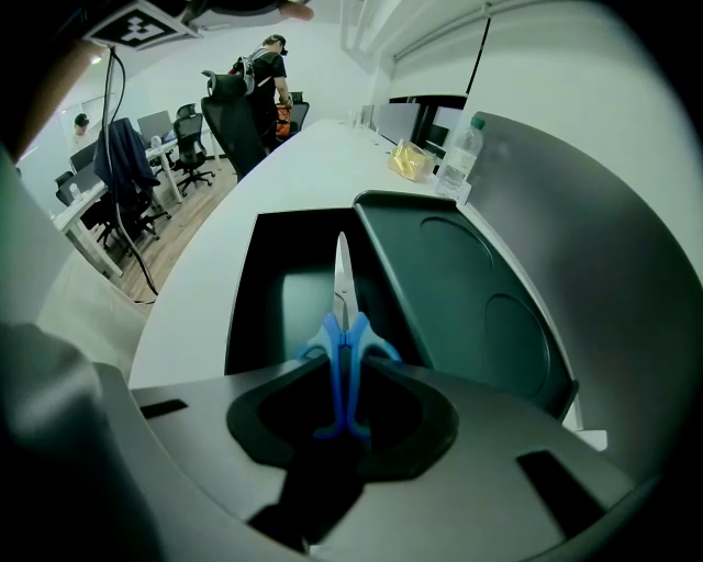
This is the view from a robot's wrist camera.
[INFO] pixel of the box: (279, 295)
[INFO] depth at the lid seen at (462, 307) (meters): 0.100
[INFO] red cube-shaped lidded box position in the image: Not in this picture.
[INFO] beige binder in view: Nope.
[INFO] depth difference (point (227, 262) farther than point (383, 269)) (meters): 0.067
